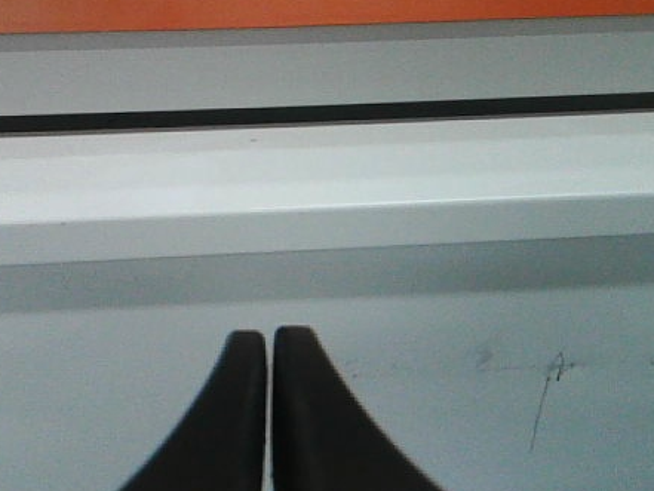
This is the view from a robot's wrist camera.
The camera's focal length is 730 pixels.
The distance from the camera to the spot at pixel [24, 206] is 10 inches.
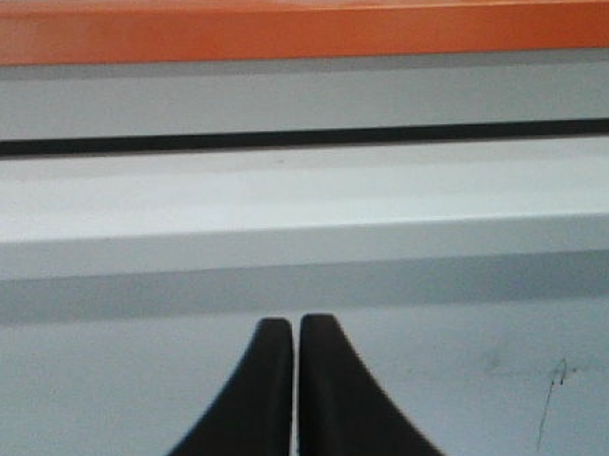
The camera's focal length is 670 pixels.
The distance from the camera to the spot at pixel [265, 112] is 12 inches.
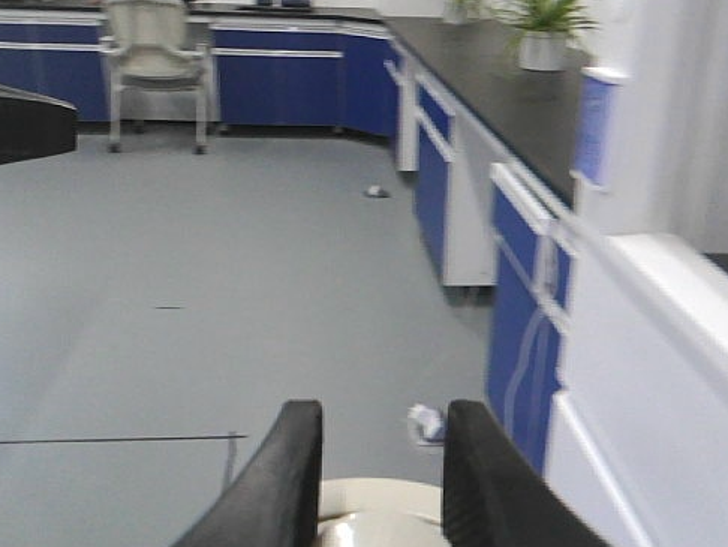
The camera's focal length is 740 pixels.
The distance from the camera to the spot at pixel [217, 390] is 80 inches.
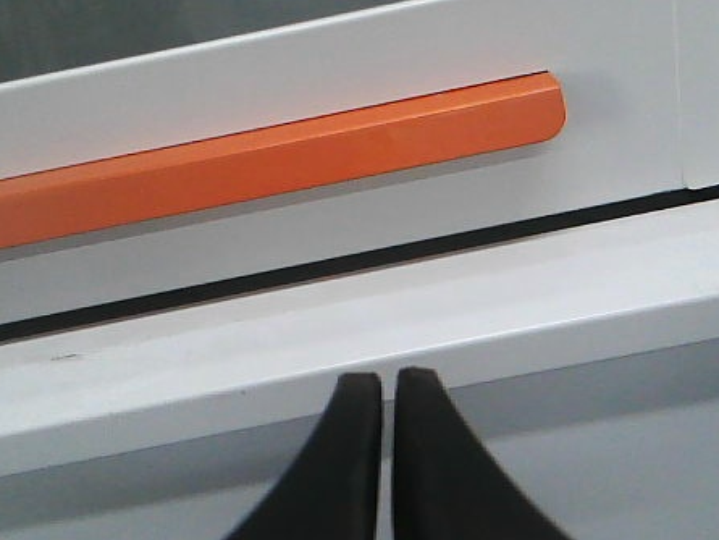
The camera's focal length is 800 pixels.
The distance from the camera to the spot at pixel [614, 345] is 12 inches.
